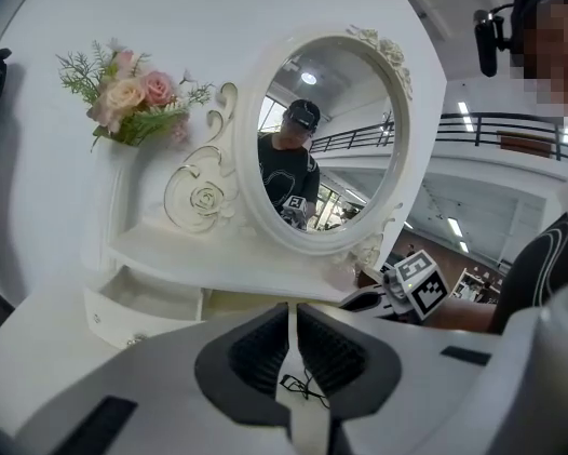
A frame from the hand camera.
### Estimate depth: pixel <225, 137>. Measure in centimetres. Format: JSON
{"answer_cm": 28.3}

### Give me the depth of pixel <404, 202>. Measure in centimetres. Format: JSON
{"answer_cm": 51.1}

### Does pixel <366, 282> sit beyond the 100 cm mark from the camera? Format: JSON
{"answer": false}

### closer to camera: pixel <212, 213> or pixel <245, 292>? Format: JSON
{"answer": "pixel <245, 292>"}

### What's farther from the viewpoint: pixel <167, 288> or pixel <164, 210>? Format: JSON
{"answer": "pixel <164, 210>"}

